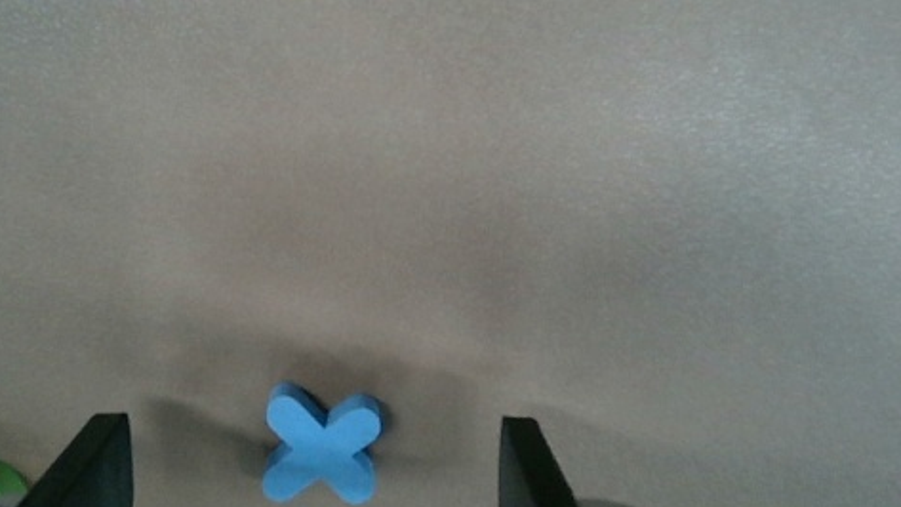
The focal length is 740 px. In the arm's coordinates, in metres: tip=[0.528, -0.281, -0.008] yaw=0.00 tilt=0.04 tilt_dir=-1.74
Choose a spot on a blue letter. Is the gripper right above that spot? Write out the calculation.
Blue letter: at (322, 446)
Going straight down, the gripper lands at: (314, 468)
Gap right in the image ≈ 0.003 m
Gap up in the image ≈ 0.008 m
Image right, in the arm's axes = (cos(yaw), sin(yaw)) = (cos(0.00), sin(0.00)) = (1.000, 0.000)
Image up, in the arm's axes = (-sin(yaw), cos(yaw)) = (0.000, 1.000)
Move = gap right · image right + gap up · image up = 0.003 · (1.000, 0.000) + 0.008 · (0.000, 1.000) = (0.003, 0.008) m
Goal = tip + move = (0.528, -0.281) + (0.003, 0.008) = (0.531, -0.273) m
Distance to move = √(0.003² + 0.008²) = 0.009 m
Lined up (within 0.02 m)? 0.009 < 0.02, so yes
